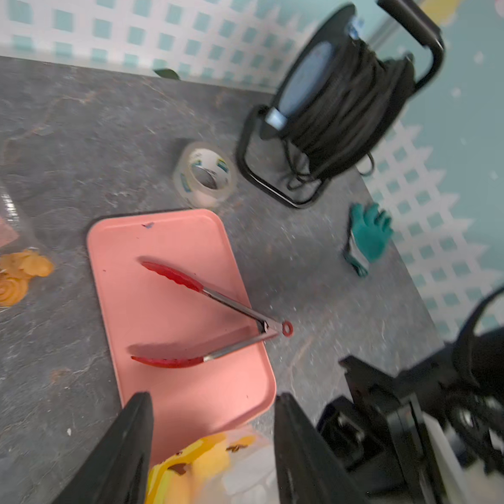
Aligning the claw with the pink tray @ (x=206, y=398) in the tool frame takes 0.2in to the left and 10.2in down.
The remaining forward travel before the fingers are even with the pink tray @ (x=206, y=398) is 7.8in.
